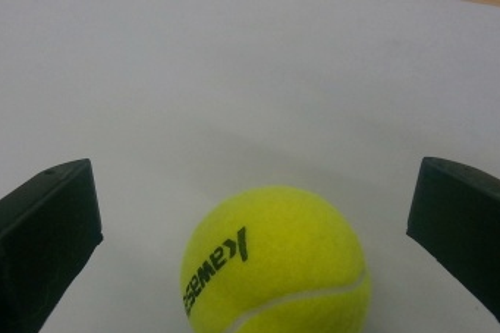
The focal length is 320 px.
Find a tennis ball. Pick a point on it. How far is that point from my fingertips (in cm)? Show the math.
Where the fingertips would meet: at (256, 194), depth ≈ 11.2 cm
Tennis ball: at (276, 280), depth ≈ 8.6 cm
Ahead = object depth - fingertip depth = 8.6 - 11.2 = -2.6 cm
Right of the fingertips ≈ 0.3 cm
Down from the fingertips ≈ 2.2 cm
Total distance = sqrt(ahead^2 + right^2 + down^2) = sqrt((-2.6)^2 + 0.3^2 + 2.2^2) = 3.4 cm
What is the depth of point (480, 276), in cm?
6.9
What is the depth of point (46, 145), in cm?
19.8
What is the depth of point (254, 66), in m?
0.19
